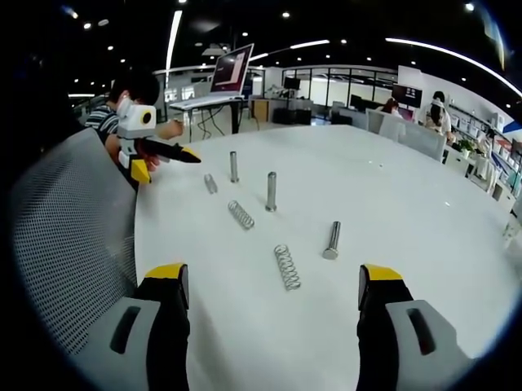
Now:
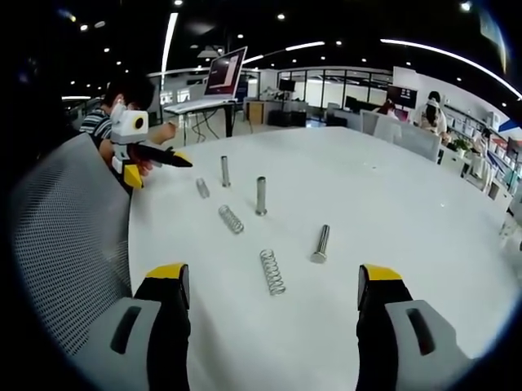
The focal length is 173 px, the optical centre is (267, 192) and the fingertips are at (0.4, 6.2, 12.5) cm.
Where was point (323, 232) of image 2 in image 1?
[334, 228]
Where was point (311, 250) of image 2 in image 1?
[323, 246]
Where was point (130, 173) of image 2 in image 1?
[138, 167]
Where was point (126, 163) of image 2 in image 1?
[133, 158]
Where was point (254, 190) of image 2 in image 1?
[264, 185]
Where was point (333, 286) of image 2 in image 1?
[344, 282]
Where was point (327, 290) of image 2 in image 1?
[339, 286]
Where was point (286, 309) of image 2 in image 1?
[295, 306]
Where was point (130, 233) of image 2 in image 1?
[137, 228]
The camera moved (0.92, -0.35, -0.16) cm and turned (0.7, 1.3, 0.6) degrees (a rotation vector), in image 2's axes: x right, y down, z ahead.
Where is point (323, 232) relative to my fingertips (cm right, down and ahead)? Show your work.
Match in image 1: (334, 228)
Lens distortion: small
Without the rotation = (334, 228) rotated by (-0.7, -1.3, -0.6) degrees = (330, 229)
Shift in x = 330 − 323 = 7 px, too small to triangulate
Depth by eye ≈ 21.4 cm
Right of the camera ≈ 7.3 cm
Down from the camera ≈ 5.2 cm
Offset = (right, down, depth) − fingertips = (7.3, 5.2, 21.4) − (0.4, 6.2, 12.5) = (6.9, -1.0, 8.9) cm
Would closing now pinch that exact spot? no
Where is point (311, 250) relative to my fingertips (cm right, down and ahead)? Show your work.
Match in image 1: (323, 246)
Lens distortion: small
Without the rotation = (323, 246) rotated by (-0.7, -1.3, -0.6) degrees = (319, 247)
Shift in x = 319 − 311 = 8 px, too small to triangulate
Depth by eye ≈ 19.7 cm
Right of the camera ≈ 5.3 cm
Down from the camera ≈ 7.1 cm
Offset = (right, down, depth) − fingertips = (5.3, 7.1, 19.7) − (0.4, 6.2, 12.5) = (4.9, 0.9, 7.2) cm
Would closing now pinch that exact spot? no
